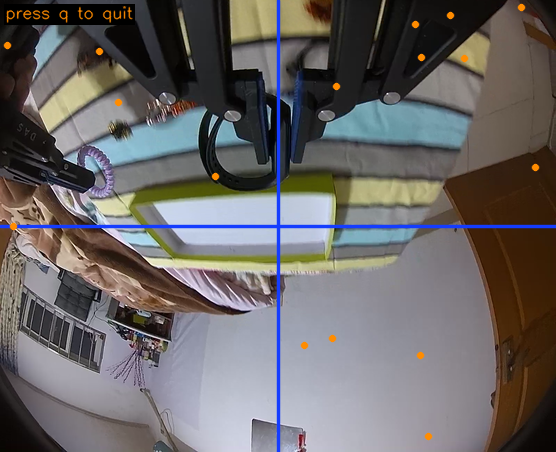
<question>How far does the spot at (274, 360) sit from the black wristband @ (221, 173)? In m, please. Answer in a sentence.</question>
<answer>The spot at (274, 360) lies at a distance from the black wristband @ (221, 173) of about 1.419m.</answer>
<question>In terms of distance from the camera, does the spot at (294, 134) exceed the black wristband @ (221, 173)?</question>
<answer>No</answer>
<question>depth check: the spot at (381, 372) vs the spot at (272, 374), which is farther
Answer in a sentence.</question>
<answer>For the spot at (381, 372) versus the spot at (272, 374), the deeper object is the spot at (272, 374).</answer>
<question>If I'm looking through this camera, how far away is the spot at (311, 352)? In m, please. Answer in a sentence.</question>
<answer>The spot at (311, 352) sits 1.070m from the camera.</answer>
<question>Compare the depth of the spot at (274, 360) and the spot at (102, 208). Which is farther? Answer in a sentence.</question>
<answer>Between the spot at (274, 360) and the spot at (102, 208), the more distant from the lens is the spot at (274, 360).</answer>
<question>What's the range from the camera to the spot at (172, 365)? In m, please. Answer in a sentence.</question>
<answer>Relative to the camera, the spot at (172, 365) sits at a depth of 1.592m.</answer>
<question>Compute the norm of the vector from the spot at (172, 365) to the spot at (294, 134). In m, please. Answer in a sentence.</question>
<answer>In the real scene, the spot at (172, 365) and the spot at (294, 134) are separated by 2.495m, point to point.</answer>
